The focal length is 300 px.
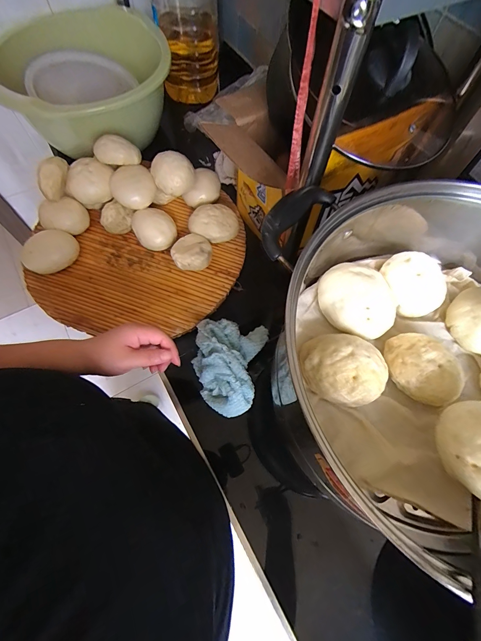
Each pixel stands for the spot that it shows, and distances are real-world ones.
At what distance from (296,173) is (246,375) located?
31.6 cm

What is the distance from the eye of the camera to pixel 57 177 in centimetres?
57.8

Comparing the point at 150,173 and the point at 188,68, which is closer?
the point at 150,173

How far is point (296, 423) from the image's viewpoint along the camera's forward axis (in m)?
0.430

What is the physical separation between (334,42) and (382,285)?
250 mm

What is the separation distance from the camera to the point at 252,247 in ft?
2.121

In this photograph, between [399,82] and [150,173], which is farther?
[150,173]

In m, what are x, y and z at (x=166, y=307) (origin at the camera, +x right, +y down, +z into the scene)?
(-0.141, -0.026, 0.571)

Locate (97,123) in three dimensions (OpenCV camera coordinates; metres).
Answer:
(-0.290, -0.400, 0.604)

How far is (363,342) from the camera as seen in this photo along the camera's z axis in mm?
338

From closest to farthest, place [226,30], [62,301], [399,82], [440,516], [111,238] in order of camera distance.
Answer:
1. [440,516]
2. [399,82]
3. [62,301]
4. [111,238]
5. [226,30]

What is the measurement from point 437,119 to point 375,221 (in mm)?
280

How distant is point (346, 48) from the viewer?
0.271 m

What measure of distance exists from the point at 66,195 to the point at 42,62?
339 millimetres

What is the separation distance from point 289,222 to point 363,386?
0.189 m

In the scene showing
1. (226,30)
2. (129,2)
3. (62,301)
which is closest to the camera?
(62,301)

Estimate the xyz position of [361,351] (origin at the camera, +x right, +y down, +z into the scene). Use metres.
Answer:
(0.131, 0.033, 0.326)

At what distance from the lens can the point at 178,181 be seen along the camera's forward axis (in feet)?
1.941

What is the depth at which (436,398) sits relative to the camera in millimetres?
328

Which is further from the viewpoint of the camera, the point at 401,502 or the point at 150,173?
the point at 150,173

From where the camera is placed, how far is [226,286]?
597 mm

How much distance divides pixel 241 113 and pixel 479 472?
1.990 feet

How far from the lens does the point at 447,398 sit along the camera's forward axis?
0.324m
